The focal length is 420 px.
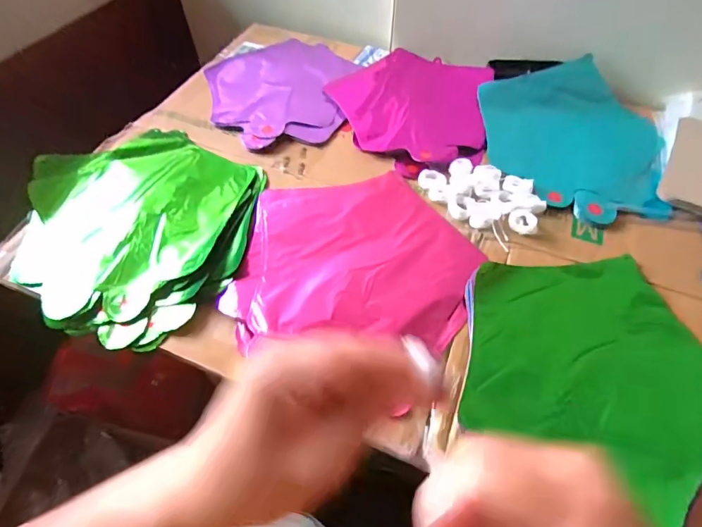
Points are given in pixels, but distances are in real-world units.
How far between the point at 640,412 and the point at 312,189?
0.388m

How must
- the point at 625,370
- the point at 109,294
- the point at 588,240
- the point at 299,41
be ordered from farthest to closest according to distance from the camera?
the point at 299,41, the point at 588,240, the point at 109,294, the point at 625,370

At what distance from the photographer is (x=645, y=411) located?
0.344 metres

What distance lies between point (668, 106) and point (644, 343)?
0.422m

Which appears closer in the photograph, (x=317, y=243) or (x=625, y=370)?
(x=625, y=370)

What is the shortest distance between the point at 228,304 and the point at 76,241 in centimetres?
18.8

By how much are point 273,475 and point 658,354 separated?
14.43 inches

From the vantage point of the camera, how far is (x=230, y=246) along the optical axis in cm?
44.0

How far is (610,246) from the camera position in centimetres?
45.6

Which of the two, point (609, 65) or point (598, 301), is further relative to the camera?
point (609, 65)

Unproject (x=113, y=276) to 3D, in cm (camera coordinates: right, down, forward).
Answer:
(-24.2, 1.3, 42.5)

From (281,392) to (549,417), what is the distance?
0.276 m

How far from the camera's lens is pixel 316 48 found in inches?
27.64

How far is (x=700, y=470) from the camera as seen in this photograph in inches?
12.45

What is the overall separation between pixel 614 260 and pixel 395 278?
225 mm

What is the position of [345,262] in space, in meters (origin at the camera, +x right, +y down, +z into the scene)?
(-0.005, -0.001, 0.432)

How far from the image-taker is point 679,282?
427 mm

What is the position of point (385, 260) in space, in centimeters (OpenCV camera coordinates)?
(3.5, -0.3, 43.4)

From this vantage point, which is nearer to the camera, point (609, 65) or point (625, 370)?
point (625, 370)

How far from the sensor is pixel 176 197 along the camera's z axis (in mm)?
487

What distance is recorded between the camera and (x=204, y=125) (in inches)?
23.02

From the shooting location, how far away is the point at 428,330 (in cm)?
38.8

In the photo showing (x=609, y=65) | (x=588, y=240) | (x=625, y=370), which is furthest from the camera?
(x=609, y=65)
